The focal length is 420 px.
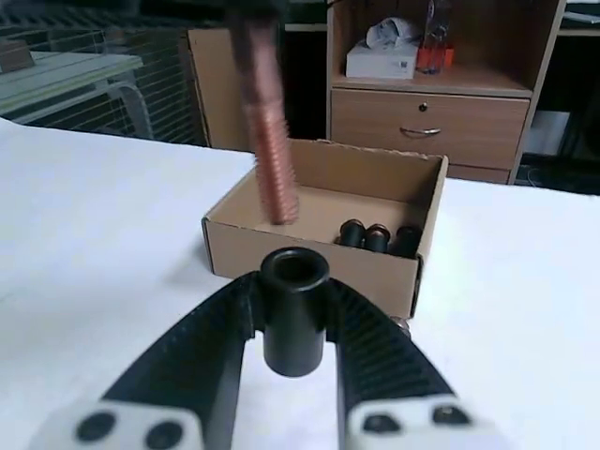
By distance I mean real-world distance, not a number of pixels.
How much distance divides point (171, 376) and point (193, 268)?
24.9 centimetres

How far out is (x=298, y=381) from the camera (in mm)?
242

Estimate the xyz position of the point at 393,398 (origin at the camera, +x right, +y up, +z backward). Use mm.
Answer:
(16, -34, -82)

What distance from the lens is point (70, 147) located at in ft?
1.806

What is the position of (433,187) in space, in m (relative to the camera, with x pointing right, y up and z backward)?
(0.113, 0.034, -0.382)

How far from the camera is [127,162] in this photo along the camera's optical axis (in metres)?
0.506

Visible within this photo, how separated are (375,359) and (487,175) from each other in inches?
46.59

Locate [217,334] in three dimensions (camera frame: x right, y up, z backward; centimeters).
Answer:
(-2.2, -2.7, -10.4)

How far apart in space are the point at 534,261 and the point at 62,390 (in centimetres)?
33.2

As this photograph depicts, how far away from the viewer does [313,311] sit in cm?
12.5

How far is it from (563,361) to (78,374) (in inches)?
11.20

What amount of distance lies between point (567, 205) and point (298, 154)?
10.05 inches

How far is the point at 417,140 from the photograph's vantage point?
117.0 cm

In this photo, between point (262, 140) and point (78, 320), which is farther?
point (78, 320)

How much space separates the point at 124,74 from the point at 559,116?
5.492ft

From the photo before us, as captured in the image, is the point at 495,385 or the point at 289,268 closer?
the point at 289,268

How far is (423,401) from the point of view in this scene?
80 mm

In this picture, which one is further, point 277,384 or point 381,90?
point 381,90

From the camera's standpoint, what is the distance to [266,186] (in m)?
0.119

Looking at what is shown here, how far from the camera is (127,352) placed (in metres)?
0.261

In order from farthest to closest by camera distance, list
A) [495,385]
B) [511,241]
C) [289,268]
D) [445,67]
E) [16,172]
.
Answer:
[445,67]
[16,172]
[511,241]
[495,385]
[289,268]

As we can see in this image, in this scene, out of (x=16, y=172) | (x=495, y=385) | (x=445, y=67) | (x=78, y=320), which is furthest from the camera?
(x=445, y=67)

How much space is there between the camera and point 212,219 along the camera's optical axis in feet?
0.988
